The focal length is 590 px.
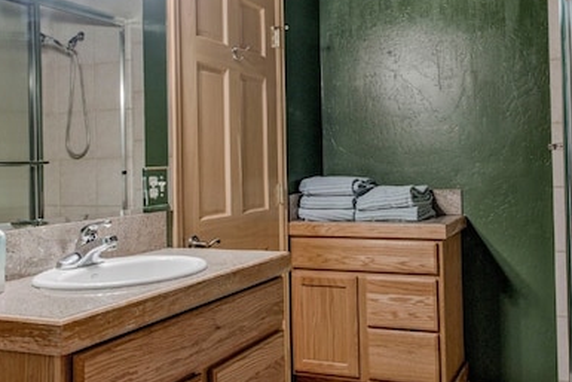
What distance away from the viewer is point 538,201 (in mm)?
2754

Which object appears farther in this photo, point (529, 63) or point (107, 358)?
point (529, 63)

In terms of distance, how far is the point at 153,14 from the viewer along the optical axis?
2.03 metres

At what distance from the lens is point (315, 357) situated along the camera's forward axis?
9.15 feet

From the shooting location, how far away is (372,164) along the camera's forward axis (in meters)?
3.12

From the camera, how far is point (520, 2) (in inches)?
108

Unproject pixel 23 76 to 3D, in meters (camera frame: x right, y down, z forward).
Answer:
(-0.71, -0.31, 1.65)

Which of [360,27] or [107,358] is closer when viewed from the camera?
[107,358]

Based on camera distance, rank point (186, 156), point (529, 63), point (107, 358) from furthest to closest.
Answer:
point (529, 63) > point (186, 156) > point (107, 358)

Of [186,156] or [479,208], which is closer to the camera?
[186,156]

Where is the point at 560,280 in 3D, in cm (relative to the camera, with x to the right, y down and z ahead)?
(126, 41, 264)

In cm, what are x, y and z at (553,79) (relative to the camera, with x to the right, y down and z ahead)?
(124, -52, 261)

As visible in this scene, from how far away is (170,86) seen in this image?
211cm

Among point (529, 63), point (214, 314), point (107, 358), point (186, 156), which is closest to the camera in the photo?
point (107, 358)

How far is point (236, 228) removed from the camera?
8.09ft

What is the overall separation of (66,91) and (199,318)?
0.80m

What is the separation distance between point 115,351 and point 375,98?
7.25ft

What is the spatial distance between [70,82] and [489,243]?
2054 mm

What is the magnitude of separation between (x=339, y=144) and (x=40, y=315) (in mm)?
2267

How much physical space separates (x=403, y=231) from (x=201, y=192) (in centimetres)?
90

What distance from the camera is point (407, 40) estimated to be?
300 cm

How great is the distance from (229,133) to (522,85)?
1.44m

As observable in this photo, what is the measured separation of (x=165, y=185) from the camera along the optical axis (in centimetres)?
209
